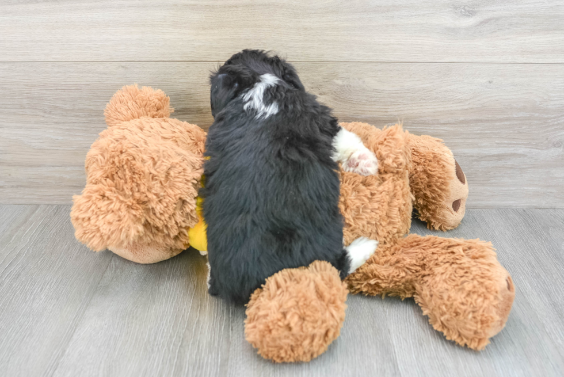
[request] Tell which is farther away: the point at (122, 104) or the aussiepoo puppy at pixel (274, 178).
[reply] My answer is the point at (122, 104).
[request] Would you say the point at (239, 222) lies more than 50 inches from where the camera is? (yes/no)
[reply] No
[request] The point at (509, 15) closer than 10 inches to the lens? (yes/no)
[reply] No
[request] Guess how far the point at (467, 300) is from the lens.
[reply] 61.4 centimeters.
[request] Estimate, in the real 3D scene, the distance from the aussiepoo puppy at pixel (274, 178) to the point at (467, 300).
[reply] That's roughly 27.0 centimeters.
